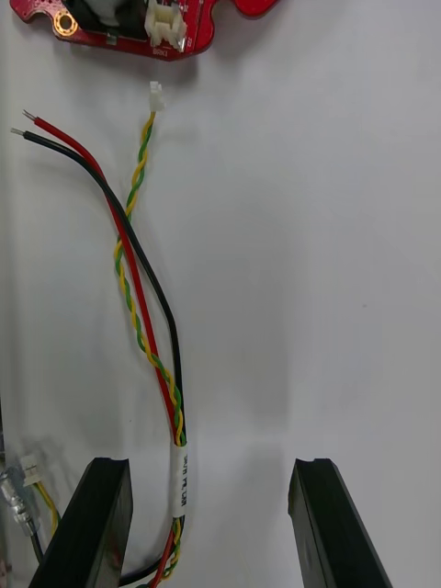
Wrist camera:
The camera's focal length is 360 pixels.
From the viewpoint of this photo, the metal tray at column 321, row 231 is 11.0 centimeters away.
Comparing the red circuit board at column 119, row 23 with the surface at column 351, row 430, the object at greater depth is the surface at column 351, row 430.
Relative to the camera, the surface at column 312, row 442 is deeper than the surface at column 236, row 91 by 2.1 centimeters.
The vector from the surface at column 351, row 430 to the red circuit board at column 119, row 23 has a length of 13.6 centimeters.
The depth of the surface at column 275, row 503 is 12.5 centimeters.
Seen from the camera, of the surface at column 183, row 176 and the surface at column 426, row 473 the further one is the surface at column 426, row 473.
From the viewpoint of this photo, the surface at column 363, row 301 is 11.6 centimeters away.
